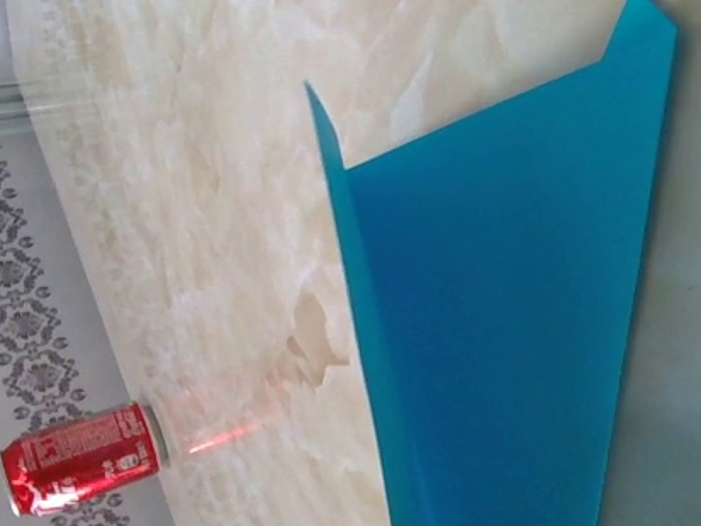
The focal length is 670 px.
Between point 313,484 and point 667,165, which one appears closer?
point 667,165

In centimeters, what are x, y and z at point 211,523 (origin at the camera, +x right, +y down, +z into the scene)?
(-10.0, 18.8, 47.3)

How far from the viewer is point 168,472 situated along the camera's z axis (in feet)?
1.916

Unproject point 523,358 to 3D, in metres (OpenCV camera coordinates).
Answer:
(0.030, 0.017, 0.114)

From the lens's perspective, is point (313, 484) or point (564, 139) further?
point (313, 484)

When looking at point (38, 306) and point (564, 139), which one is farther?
point (38, 306)

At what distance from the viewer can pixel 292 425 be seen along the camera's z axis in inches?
9.90

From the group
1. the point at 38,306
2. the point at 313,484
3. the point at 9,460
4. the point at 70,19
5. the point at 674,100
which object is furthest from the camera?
the point at 38,306

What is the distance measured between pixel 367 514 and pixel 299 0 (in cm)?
15.1

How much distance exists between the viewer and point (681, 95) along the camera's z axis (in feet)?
0.273

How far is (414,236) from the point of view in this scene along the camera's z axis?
0.425 feet

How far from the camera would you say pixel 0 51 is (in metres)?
0.727

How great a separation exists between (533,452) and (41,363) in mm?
703

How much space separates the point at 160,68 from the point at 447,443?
208 millimetres

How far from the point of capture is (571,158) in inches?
3.85

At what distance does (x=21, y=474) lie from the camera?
507 mm

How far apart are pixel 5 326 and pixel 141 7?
54.8 centimetres

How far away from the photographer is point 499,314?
0.116 m

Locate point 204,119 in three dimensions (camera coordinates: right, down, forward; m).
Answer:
(-0.051, -0.050, 0.247)

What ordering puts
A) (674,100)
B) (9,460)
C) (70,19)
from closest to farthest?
(674,100), (70,19), (9,460)

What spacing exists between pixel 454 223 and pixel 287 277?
10.3 cm

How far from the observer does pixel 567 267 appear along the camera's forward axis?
0.337 ft

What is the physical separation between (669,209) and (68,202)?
0.648 m
